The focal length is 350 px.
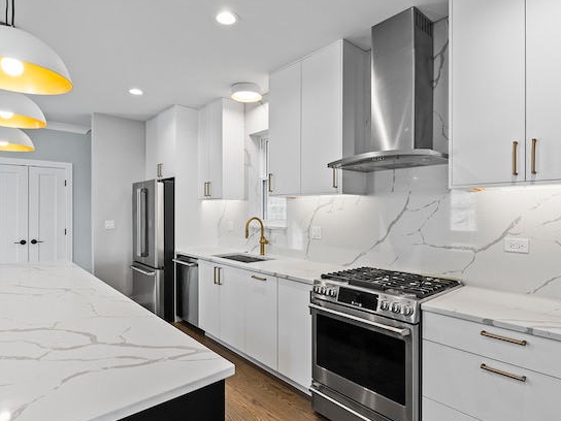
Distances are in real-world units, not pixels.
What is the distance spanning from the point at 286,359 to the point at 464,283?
1308mm

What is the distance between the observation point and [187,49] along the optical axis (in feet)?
8.74

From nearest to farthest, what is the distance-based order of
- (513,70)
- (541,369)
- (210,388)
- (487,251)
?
(210,388) < (541,369) < (513,70) < (487,251)

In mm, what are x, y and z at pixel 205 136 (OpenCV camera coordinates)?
(-868, -859, 4066)

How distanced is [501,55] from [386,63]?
70 centimetres

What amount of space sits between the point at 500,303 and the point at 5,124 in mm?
2881

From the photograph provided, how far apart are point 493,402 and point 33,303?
6.88ft

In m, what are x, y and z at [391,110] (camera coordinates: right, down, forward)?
(0.70, -0.63, 2.18)

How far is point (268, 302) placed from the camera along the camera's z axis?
2642 millimetres

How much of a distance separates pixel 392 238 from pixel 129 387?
2.03m

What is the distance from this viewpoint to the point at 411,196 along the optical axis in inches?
94.0

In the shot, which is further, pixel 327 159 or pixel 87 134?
pixel 87 134

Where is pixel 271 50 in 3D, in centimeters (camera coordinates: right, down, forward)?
(-7, -123, 266)

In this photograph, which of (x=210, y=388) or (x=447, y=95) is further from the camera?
(x=447, y=95)

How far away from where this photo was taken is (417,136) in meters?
2.10

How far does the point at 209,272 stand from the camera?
3405 mm

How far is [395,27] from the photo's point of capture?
7.13 ft

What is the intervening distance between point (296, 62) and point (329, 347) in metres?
2.18

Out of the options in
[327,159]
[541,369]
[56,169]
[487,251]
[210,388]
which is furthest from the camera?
[56,169]

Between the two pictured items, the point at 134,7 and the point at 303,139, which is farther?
the point at 303,139

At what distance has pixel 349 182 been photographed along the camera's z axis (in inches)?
99.2

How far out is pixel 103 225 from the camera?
14.8ft

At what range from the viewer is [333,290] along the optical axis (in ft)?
6.86
